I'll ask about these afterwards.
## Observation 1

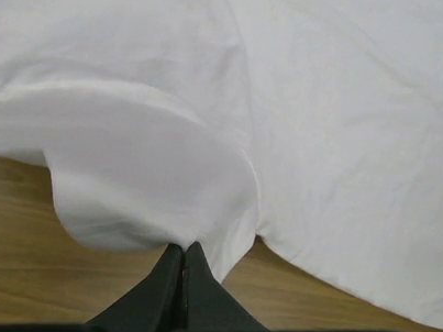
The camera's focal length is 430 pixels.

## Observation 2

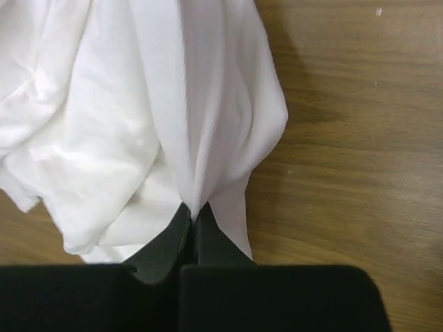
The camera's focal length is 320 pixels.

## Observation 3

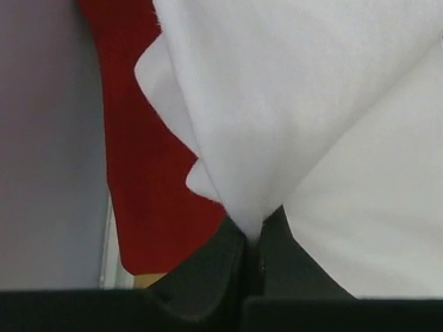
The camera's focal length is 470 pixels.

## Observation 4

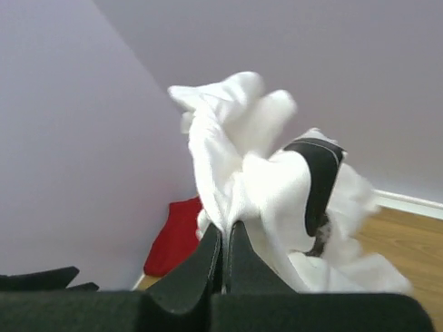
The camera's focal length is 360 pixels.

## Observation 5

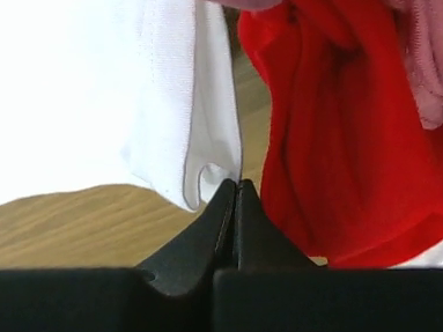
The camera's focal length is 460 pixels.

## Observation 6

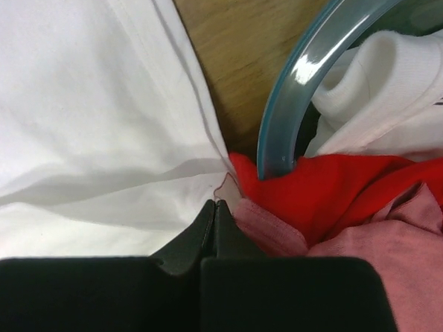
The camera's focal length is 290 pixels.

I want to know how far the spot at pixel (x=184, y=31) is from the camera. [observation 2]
11.8 cm
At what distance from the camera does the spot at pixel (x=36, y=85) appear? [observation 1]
28.4 cm
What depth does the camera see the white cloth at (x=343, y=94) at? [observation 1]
41.5 cm
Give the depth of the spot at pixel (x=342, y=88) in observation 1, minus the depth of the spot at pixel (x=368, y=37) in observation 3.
27.9 cm
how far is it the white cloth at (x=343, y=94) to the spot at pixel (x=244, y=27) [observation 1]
11.5 cm
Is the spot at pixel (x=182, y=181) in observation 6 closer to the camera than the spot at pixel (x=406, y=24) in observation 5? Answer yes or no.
no
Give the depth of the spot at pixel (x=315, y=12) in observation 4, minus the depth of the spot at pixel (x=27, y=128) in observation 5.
24.4 cm
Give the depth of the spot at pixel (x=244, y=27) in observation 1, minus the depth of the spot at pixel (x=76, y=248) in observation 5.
5.9 cm
